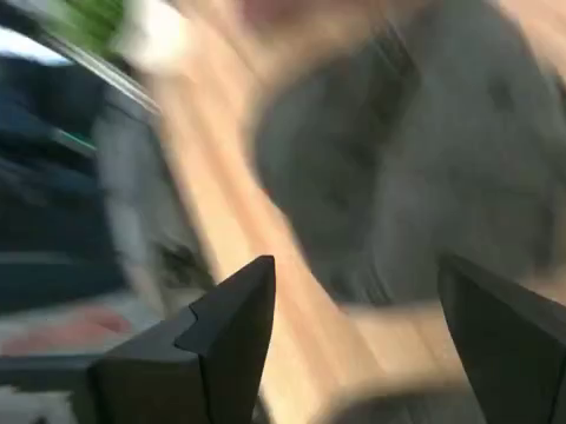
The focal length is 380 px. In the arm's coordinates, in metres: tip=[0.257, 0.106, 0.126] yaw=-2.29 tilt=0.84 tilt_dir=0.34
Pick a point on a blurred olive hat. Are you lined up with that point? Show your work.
Blurred olive hat: pixel (425, 153)
Where the gripper would land if it went straight down: (521, 250)
Offset right in the picture ≈ -0.053 m
Offset up in the picture ≈ 0.057 m
Picture right, in the arm's axes = (cos(yaw), sin(yaw)) = (cos(-2.29), sin(-2.29)) = (-0.659, -0.752)
Picture up, in the arm's axes = (-sin(yaw), cos(yaw)) = (0.752, -0.659)
Move = offset right × picture right + offset up × picture up = -0.053 × (-0.659, -0.752) + 0.057 × (0.752, -0.659) = (0.078, 0.002) m
Goal = tip + move = (0.257, 0.106) + (0.078, 0.002) = (0.335, 0.108) m
Length of the move = √(0.078² + 0.002²) = 0.078 m
Lined up (within 0.02 m)? 0.078 ≥ 0.02, so no
